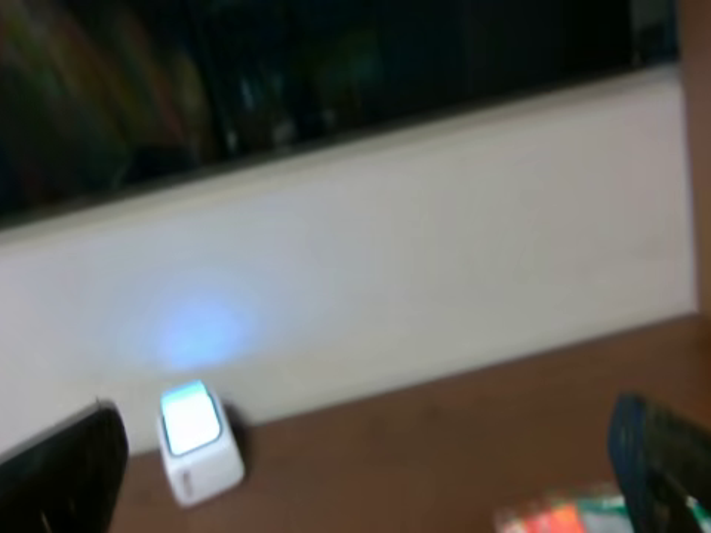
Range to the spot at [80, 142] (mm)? approx. 647 mm
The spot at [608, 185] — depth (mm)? approx. 695 mm
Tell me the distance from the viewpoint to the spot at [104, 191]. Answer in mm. approx. 667 mm
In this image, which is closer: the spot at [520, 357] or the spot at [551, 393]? the spot at [551, 393]
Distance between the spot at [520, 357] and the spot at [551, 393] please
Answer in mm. approx. 105 mm
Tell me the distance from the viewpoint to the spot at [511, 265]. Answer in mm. approx. 719 mm
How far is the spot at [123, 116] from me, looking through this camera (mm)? approx. 643 mm
